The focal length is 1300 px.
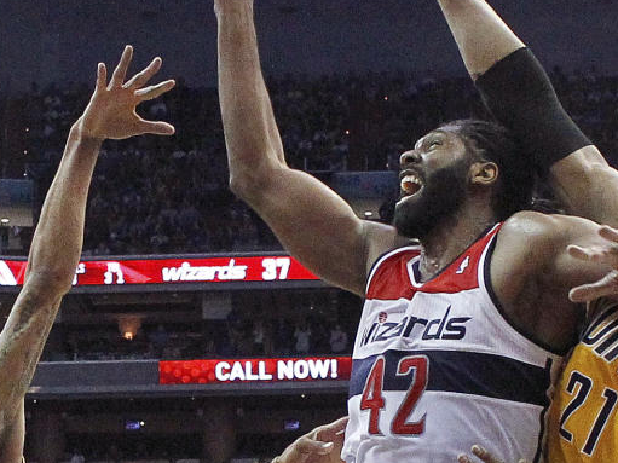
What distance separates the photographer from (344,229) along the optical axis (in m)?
3.61

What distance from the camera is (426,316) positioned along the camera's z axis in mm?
3108

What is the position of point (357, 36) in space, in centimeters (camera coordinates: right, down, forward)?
(104, -419, 2779)

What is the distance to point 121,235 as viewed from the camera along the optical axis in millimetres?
24891

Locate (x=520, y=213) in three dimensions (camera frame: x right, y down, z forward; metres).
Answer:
(0.52, -0.04, 3.19)

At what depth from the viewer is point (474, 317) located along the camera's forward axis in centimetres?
303

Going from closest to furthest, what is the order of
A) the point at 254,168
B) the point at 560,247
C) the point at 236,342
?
the point at 560,247
the point at 254,168
the point at 236,342

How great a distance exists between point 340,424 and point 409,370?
79cm

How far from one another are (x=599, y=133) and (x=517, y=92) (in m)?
22.8

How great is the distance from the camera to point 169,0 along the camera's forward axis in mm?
27819

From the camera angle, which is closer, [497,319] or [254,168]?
[497,319]

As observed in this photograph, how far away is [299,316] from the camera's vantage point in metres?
25.8

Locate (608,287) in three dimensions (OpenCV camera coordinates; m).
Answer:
(0.60, 0.11, 2.60)

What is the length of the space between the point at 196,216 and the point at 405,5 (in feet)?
21.9

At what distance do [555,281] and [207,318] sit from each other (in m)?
22.7

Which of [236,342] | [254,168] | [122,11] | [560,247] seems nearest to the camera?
[560,247]

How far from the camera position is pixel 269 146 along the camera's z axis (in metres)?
3.64

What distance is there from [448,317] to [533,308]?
203 millimetres

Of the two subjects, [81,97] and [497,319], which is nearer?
[497,319]

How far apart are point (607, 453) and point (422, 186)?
82cm

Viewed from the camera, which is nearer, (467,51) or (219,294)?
(467,51)

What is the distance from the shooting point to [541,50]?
89.3 feet

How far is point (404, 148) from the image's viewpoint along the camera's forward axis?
26165 mm
